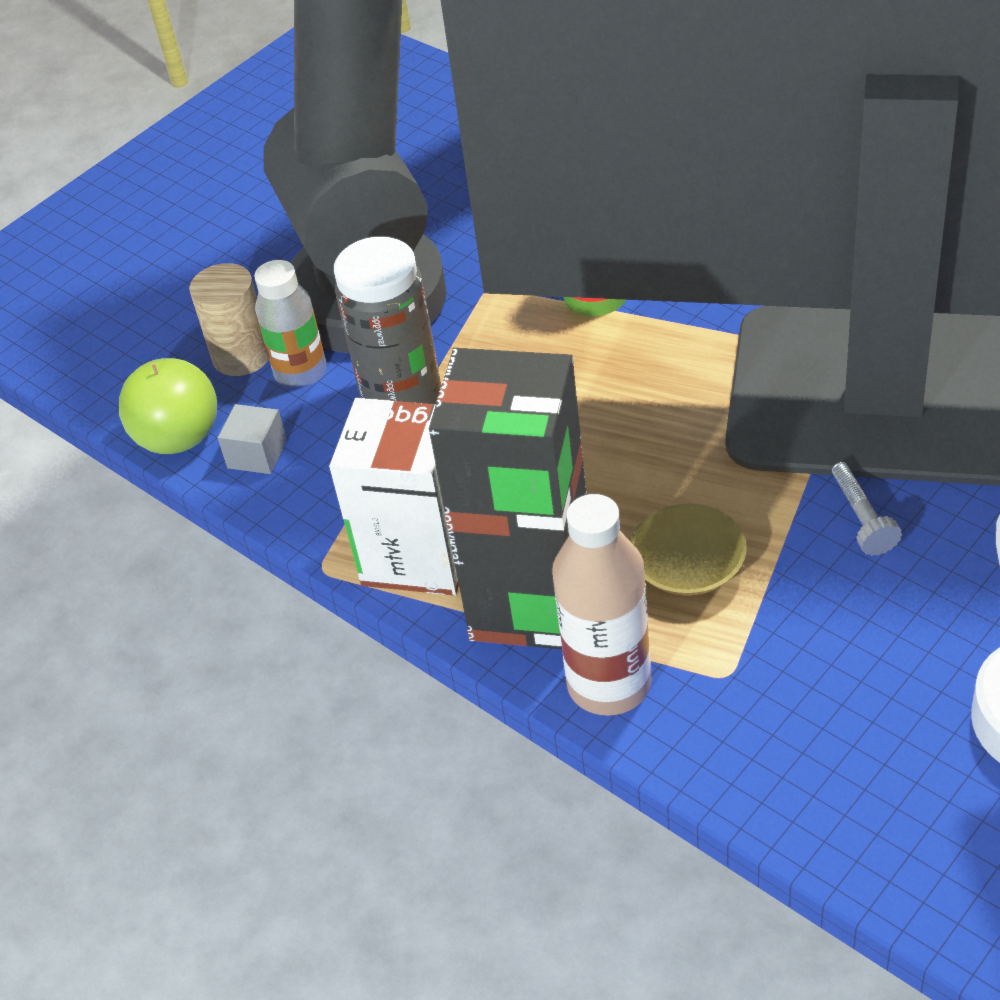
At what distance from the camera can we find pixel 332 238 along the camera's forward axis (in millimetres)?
1247

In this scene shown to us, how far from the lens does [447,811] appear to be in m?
1.792

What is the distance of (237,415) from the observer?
4.095 ft

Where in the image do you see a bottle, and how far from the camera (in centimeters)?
(288,326), 126.6 centimeters

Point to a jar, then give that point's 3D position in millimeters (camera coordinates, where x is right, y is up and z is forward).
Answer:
[387,321], at (-80, 127, 1195)

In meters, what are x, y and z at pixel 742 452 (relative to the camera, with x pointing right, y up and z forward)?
(0.173, 0.034, 1.204)

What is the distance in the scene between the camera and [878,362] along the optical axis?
3.861 ft

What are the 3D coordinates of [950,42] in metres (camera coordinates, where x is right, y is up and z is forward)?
(0.270, 0.274, 1.010)

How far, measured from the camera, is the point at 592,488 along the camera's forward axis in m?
1.209

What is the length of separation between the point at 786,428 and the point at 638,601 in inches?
10.40

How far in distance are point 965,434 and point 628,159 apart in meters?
0.312

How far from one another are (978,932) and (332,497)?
540 millimetres

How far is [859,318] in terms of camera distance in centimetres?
115.0

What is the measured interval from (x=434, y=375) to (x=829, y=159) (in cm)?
33.8

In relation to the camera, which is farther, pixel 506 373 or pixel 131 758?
pixel 131 758

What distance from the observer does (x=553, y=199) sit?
3.789ft

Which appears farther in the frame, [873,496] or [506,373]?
[873,496]

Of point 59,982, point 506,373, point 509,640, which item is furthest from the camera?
point 59,982

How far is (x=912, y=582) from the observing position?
3.686 feet
